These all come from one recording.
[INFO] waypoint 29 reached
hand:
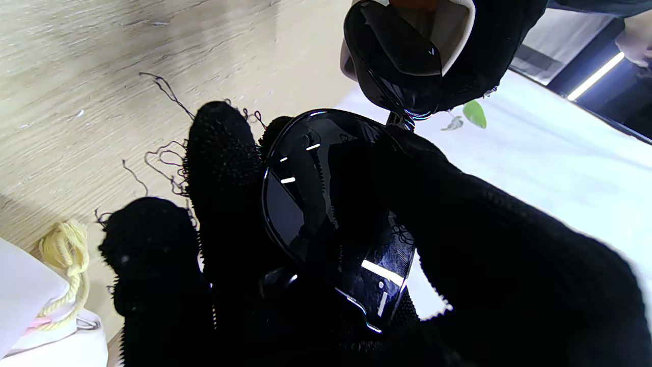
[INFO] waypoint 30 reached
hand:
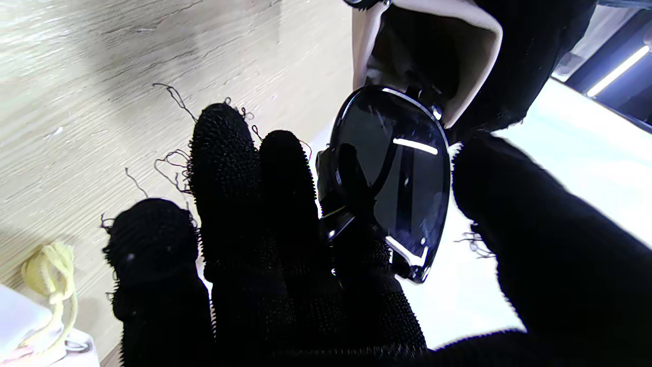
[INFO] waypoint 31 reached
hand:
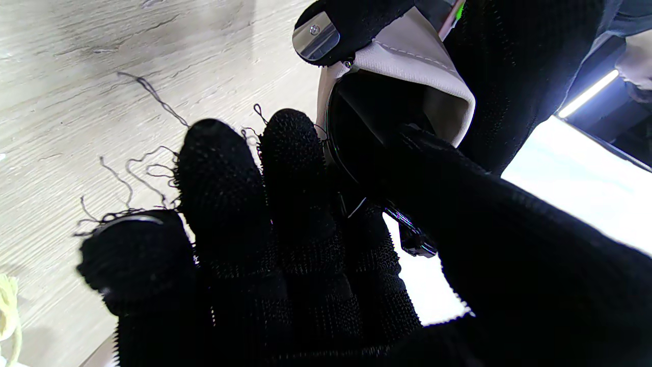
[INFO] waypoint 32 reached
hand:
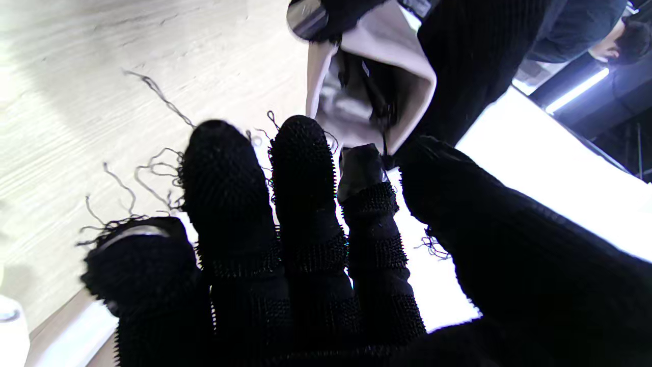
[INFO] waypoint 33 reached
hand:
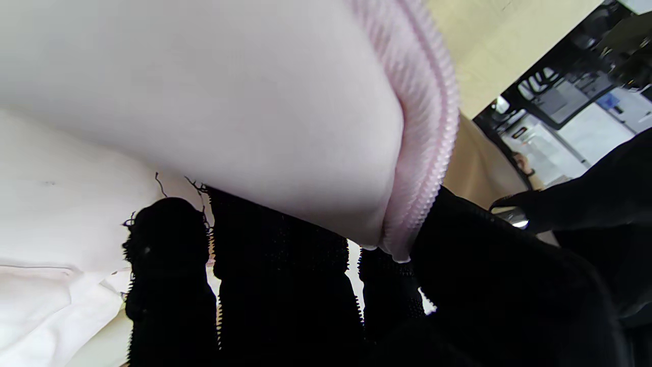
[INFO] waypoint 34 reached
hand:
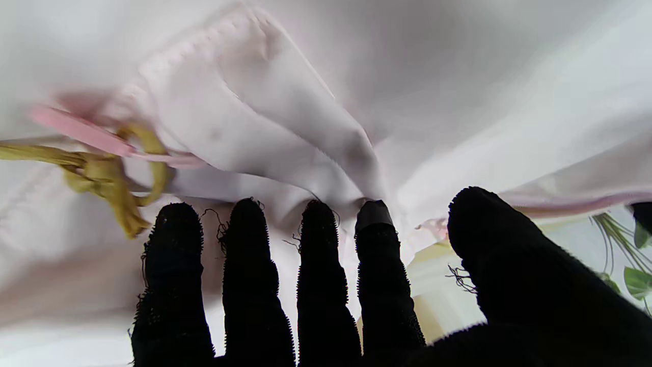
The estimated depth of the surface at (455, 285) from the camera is 0.555m.
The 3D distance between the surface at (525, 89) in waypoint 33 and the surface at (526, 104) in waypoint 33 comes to 0.112m.
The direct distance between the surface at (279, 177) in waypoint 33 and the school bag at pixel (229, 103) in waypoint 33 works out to 0.022m.
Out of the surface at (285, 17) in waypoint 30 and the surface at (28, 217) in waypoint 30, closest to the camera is the surface at (28, 217) in waypoint 30.
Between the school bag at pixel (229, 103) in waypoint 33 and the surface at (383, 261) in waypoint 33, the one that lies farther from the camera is the surface at (383, 261) in waypoint 33.
